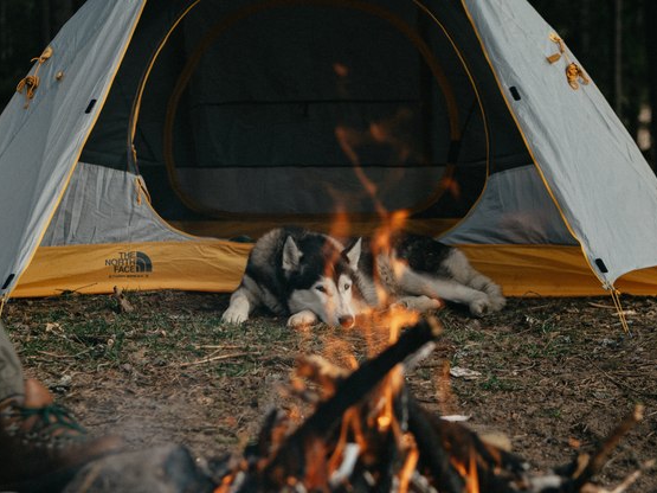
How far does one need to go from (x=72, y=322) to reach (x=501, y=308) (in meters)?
2.54

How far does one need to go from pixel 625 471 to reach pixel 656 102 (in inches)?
353

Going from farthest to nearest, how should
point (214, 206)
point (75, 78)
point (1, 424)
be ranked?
point (214, 206) > point (75, 78) > point (1, 424)

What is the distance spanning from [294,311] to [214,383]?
1497mm

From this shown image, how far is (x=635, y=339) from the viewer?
4473 mm

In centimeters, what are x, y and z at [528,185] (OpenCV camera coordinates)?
(133, -41, 565)

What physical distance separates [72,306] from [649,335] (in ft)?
10.9

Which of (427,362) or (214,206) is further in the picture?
(214,206)

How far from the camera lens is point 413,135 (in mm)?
7082

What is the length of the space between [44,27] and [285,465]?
1147 centimetres

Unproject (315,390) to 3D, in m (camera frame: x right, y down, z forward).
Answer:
(-0.06, 0.63, 3.70)

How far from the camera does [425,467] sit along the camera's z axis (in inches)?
76.6

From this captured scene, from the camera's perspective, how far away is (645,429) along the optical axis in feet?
10.8

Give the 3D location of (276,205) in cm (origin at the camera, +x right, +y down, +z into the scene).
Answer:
(-43, -34, 701)

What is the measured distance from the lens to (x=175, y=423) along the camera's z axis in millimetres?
3189

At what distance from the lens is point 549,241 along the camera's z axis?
546 cm

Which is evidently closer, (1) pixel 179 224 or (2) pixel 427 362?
(2) pixel 427 362

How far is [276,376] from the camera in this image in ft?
12.5

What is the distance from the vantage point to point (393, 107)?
7.15 meters

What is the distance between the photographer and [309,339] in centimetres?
459

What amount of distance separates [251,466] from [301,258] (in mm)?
3456

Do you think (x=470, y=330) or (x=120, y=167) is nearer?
(x=470, y=330)

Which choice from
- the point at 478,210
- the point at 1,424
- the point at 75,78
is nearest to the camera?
the point at 1,424
